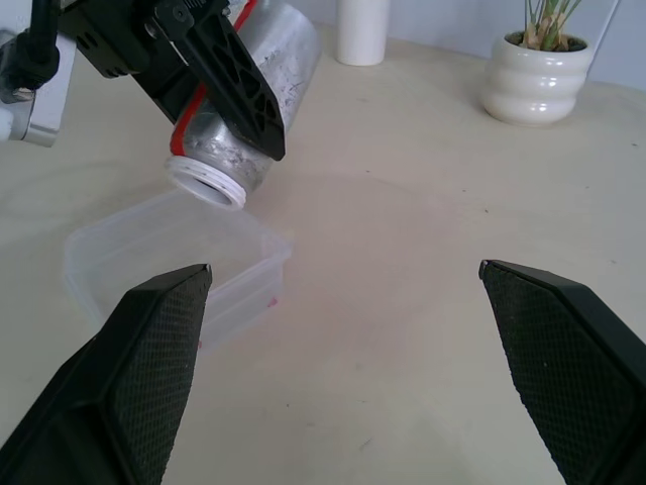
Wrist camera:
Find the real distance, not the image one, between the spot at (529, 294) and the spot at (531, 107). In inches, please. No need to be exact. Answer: 16
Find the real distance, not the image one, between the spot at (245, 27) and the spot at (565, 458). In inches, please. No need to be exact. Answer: 8
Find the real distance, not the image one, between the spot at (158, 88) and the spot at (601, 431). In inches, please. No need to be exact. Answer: 8
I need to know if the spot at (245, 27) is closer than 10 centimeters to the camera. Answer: no
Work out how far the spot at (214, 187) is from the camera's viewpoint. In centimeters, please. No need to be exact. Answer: 19
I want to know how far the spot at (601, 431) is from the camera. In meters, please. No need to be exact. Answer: 0.06
